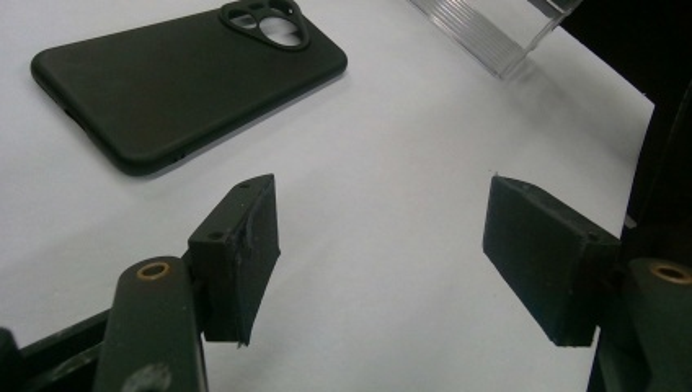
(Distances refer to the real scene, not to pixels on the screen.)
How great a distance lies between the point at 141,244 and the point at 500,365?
181 mm

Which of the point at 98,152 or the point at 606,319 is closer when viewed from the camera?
the point at 606,319

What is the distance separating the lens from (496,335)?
19.1cm

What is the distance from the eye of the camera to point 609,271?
71mm

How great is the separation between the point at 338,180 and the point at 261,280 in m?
0.117

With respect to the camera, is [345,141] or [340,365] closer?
[340,365]

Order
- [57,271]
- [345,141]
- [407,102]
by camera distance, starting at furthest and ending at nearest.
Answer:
[407,102] → [345,141] → [57,271]

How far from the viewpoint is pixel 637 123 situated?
1.359 feet

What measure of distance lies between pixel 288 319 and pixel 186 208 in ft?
0.222

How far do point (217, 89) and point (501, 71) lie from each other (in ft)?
0.911

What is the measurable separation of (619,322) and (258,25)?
0.234 m

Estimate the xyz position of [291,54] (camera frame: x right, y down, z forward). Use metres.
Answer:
(-0.035, -0.090, 0.225)

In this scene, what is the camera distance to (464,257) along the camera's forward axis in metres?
0.209

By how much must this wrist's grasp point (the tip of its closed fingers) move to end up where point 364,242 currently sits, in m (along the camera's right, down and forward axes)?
(0.000, 0.022, 0.076)

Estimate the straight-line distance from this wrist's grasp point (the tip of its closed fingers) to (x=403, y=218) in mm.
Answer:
99

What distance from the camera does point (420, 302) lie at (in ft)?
0.598

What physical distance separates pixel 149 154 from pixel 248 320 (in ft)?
0.367

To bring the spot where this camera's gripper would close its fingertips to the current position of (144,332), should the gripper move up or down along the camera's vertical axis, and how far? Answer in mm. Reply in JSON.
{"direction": "down", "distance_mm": 19}

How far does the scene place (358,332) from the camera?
162mm

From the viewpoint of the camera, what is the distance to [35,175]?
143 mm

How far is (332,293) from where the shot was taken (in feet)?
0.547

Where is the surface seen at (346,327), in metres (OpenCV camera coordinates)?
(0.000, 0.060, 0.161)

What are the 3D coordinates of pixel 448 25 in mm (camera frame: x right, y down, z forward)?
(102, -171, 352)

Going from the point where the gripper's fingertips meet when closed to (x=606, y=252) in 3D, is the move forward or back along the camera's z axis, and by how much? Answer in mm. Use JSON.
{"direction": "back", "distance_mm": 42}

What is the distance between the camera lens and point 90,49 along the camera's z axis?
0.562 feet

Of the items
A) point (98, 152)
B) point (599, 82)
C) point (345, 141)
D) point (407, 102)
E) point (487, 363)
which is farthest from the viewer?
point (599, 82)

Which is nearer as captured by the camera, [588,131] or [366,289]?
[366,289]
